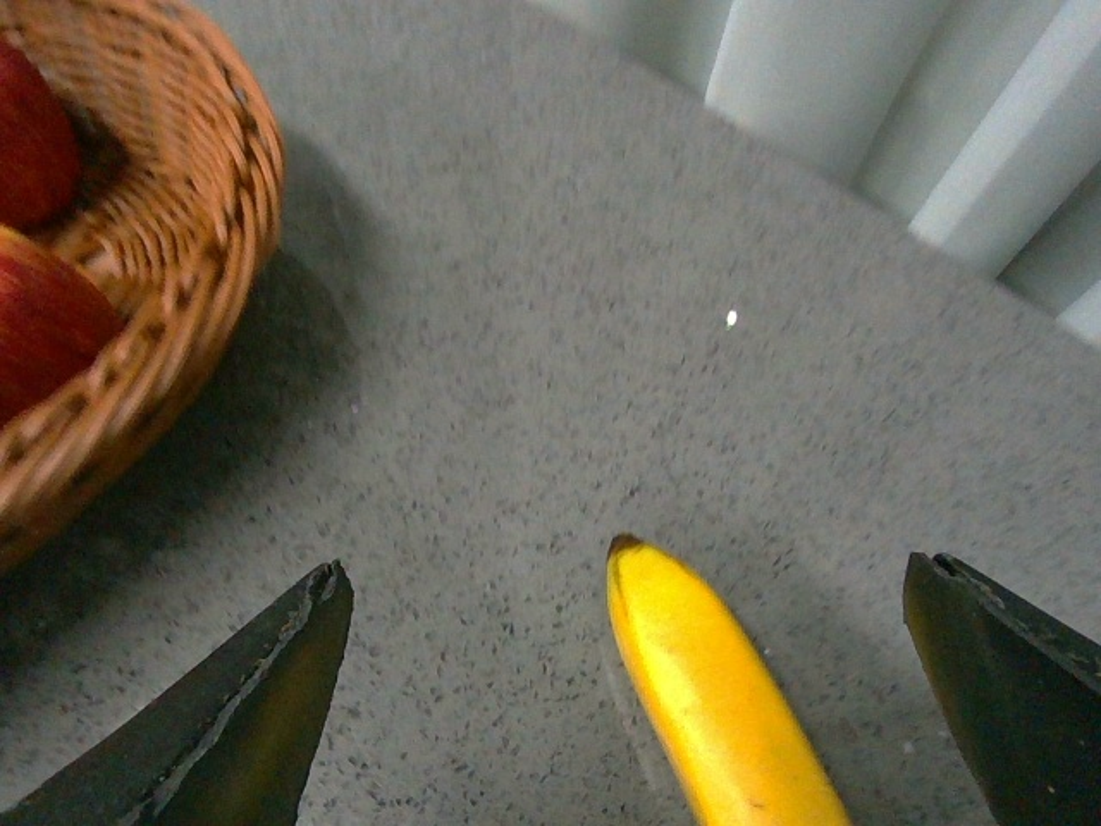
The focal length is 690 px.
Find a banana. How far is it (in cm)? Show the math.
Position in the image: (735, 744)
Edges: (652, 723), (762, 664)
Span in pixels = √((762 - 652)² + (723 - 664)²) = 125 px
Real span ≈ 3.2 cm
Depth = focal length · real span / span in pixels = 690 · 3.2 / 125 = 17.7 cm
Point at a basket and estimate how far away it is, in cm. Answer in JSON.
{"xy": [174, 222], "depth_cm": 27.0}
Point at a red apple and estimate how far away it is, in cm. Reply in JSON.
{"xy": [40, 159], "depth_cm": 24.8}
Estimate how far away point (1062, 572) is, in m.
0.224
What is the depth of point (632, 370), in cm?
25.6
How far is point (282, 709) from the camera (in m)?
0.079
